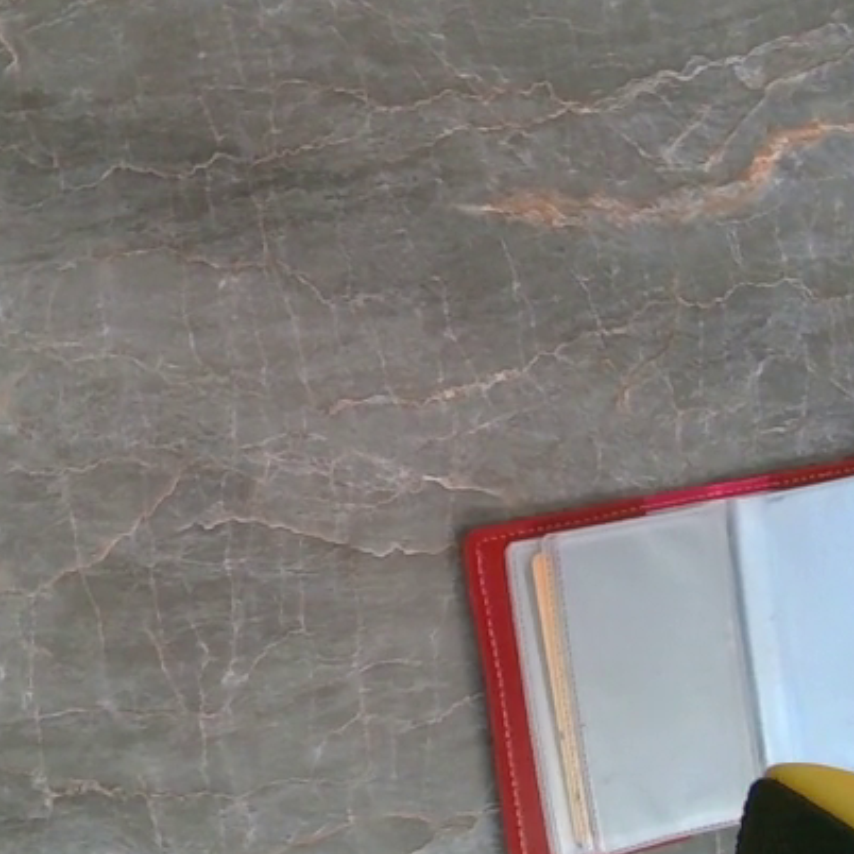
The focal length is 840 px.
<question>How much reach is still needed along the approach axis to get level with the yellowish-tan card at 561,685? I need it in centimetres.</question>
<answer>12.4 cm</answer>
<question>Please report the left/right offset of the open red leather-like card holder at 727,661 from the gripper. I need it in centimetres.</question>
<answer>right by 11.7 cm</answer>
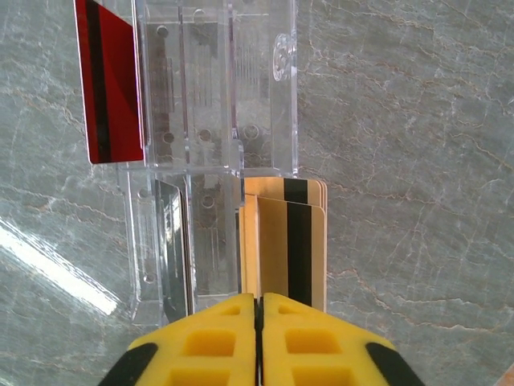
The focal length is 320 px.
<question>How much reach is still needed along the approach axis to get level with the red card? I need it in centimetres.</question>
<answer>11.4 cm</answer>
<question>Please report the left/right offset of the red card from the gripper. I need it in centimetres.</question>
<answer>left by 8.3 cm</answer>
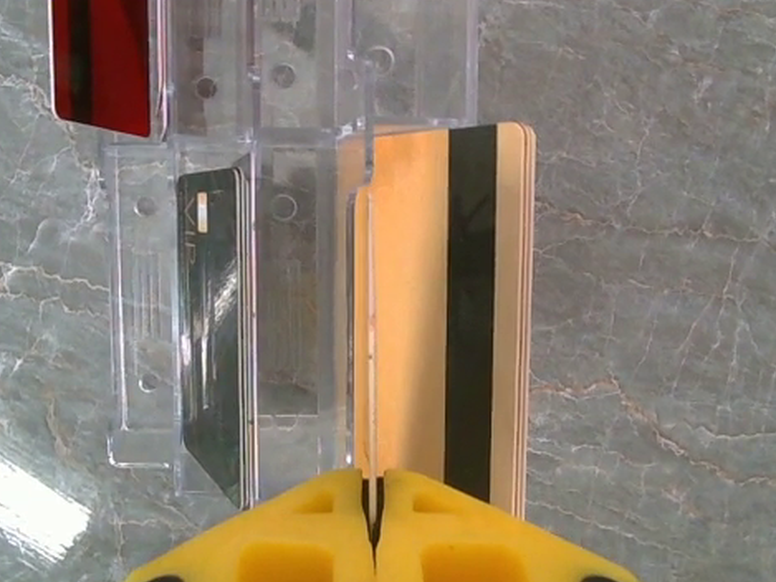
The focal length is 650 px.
<question>How much reach is still needed along the approach axis to get level with the red card at 100,2? I need it in centimetres.</question>
<answer>11.5 cm</answer>
<question>Please report the left/right offset of the tray at 290,68 from the gripper. I need it in centimetres.</question>
<answer>left by 3.1 cm</answer>
